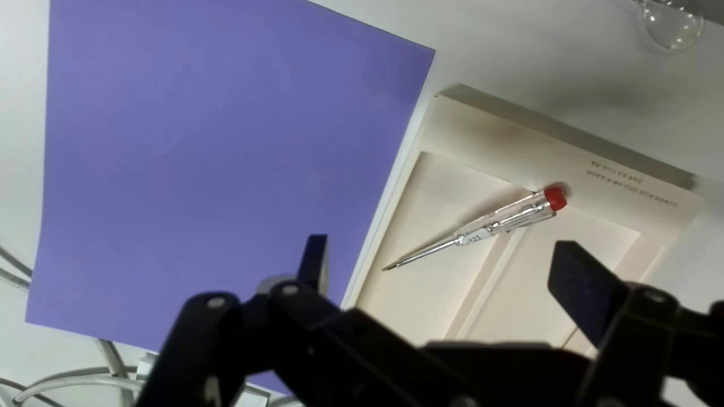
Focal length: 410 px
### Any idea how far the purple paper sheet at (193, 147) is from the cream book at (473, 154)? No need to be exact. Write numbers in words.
twenty-one centimetres

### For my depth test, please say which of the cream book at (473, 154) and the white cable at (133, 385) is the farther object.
the white cable

